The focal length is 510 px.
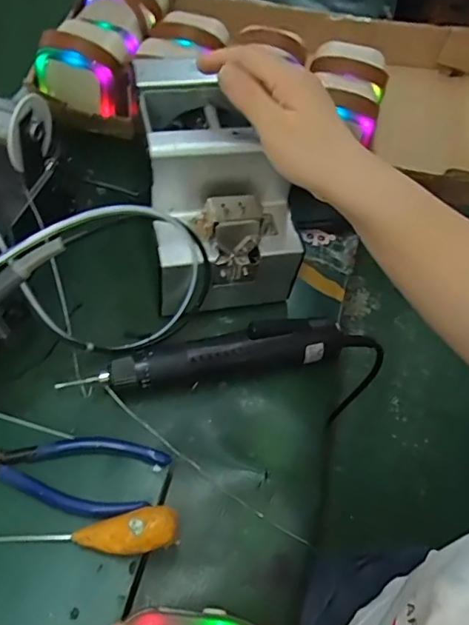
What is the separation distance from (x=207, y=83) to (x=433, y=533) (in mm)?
997

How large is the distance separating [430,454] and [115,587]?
1.027m

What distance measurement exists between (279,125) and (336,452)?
951 millimetres

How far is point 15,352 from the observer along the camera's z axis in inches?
17.03

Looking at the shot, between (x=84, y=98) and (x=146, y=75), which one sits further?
(x=84, y=98)

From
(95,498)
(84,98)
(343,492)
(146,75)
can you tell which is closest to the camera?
(95,498)

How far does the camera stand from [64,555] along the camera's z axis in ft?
1.082

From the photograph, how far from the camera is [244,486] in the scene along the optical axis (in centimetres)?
38.8

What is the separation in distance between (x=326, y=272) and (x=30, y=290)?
0.291m

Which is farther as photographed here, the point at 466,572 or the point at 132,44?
the point at 132,44

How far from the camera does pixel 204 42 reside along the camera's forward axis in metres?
0.572

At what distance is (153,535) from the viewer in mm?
322

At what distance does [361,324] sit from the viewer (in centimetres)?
136.6

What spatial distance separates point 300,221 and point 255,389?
0.201 meters

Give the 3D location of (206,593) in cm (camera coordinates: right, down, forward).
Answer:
(-1.9, 19.3, 34.5)

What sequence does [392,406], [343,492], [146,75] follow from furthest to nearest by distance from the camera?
[392,406] > [343,492] > [146,75]

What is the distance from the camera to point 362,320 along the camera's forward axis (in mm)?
1376

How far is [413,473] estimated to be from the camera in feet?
3.819

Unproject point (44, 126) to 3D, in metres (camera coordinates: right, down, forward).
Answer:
(-0.164, -0.160, 0.436)

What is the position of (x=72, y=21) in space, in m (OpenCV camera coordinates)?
(-0.182, -0.326, 0.571)

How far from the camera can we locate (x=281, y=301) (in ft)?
1.600

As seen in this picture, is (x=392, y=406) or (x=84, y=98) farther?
(x=392, y=406)

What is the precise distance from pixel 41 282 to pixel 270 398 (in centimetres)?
21.5
